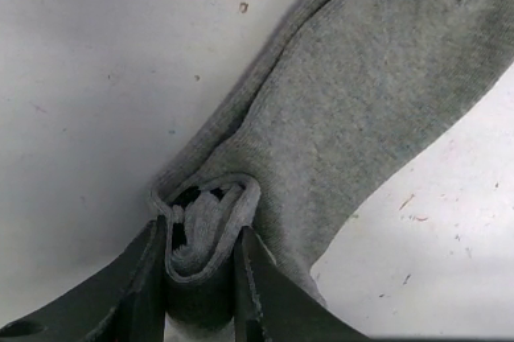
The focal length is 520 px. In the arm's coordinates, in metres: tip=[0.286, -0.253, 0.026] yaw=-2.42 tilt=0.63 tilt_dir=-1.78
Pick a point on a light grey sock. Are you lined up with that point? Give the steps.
Light grey sock: pixel (403, 37)
Spot straight below the gripper: (181, 210)
Offset right in the picture ≈ 0.081 m
Offset up in the picture ≈ 0.043 m
Picture right, in the arm's axes = (cos(yaw), sin(yaw)) = (cos(-2.42), sin(-2.42)) = (-0.751, -0.661)
Picture up, in the arm's axes = (-sin(yaw), cos(yaw)) = (0.661, -0.751)
Move = offset right * picture right + offset up * picture up = 0.081 * (-0.751, -0.661) + 0.043 * (0.661, -0.751) = (-0.032, -0.086) m
Goal = tip + move = (0.286, -0.253) + (-0.032, -0.086) = (0.254, -0.339) m
Length of the move = sqrt((-0.032)^2 + (-0.086)^2) = 0.092 m
Lined up (within 0.02 m)? 0.092 >= 0.02, so no
